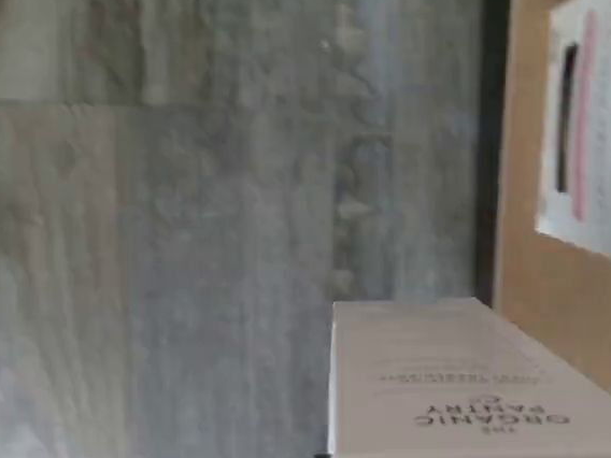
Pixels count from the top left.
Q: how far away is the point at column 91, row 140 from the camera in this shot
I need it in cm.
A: 43.0
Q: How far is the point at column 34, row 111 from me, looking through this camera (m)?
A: 0.428
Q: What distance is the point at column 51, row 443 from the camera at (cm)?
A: 45.8
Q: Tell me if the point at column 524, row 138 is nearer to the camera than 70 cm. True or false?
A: true
